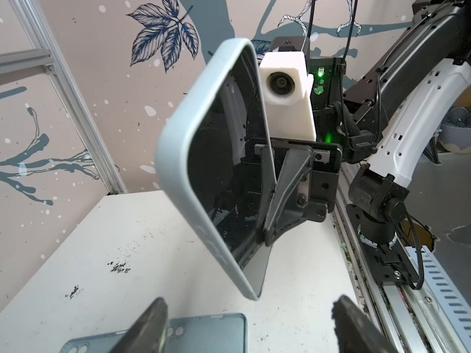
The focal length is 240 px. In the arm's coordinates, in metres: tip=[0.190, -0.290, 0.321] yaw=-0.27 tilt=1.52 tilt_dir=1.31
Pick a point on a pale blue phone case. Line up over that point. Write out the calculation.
Pale blue phone case: pixel (176, 168)
Spot straight below the gripper: below the image
Offset right in the image ≈ -0.009 m
Offset up in the image ≈ 0.000 m
Image right, in the arm's axes = (cos(yaw), sin(yaw)) = (cos(-0.27), sin(-0.27)) = (0.964, -0.267)
Image up, in the arm's axes = (-sin(yaw), cos(yaw)) = (0.267, 0.964)
Move = offset right × image right + offset up × image up = -0.009 × (0.964, -0.267) + 0.000 × (0.267, 0.964) = (-0.009, 0.002) m
Goal = tip + move = (0.190, -0.290) + (-0.009, 0.002) = (0.181, -0.288) m
Length of the move = √((-0.009)² + 0.002²) = 0.009 m
Already lined up (within 0.02 m)? 0.009 < 0.02, so yes
